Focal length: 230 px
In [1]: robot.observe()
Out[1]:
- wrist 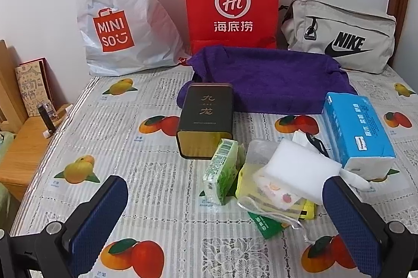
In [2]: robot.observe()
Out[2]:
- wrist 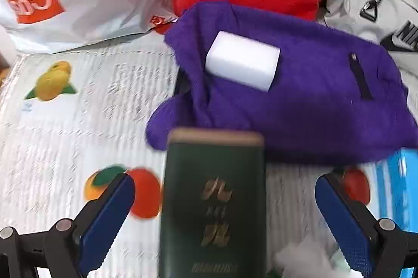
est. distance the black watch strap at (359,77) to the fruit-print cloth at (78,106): 40.6 cm.
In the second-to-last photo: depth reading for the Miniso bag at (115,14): 42.4 cm.
